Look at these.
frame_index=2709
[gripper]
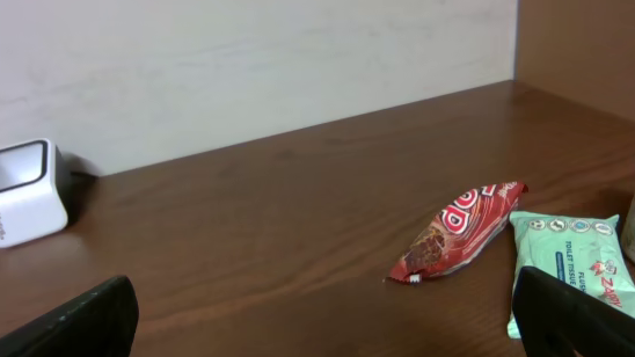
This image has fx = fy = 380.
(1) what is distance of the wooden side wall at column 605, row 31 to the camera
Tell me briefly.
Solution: The depth is 49.5 cm.
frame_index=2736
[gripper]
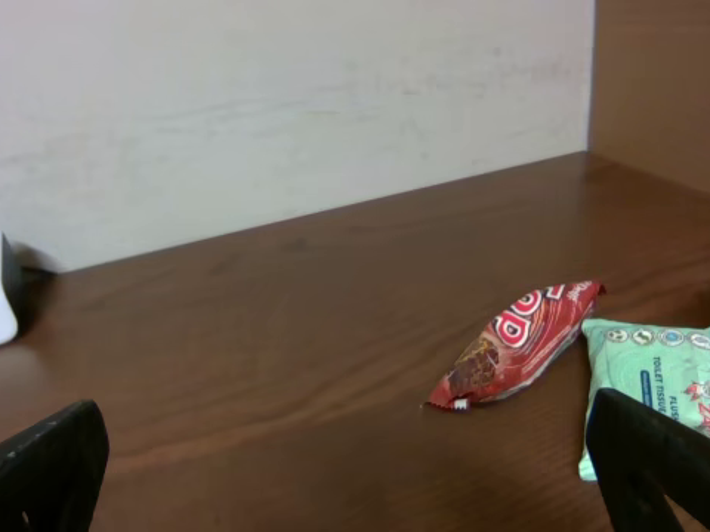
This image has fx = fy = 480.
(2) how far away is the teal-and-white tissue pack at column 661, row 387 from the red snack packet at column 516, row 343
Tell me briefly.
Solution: approx 9.1 cm
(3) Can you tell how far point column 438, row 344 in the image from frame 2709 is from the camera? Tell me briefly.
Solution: Maybe 27.1 cm.
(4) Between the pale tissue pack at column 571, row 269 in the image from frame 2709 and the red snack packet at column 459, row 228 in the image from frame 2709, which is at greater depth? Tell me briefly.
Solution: The red snack packet, by depth.
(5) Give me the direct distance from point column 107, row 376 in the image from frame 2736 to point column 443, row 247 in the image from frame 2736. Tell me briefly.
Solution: That's roughly 34.4 cm.
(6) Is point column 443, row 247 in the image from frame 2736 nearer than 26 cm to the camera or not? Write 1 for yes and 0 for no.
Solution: 0
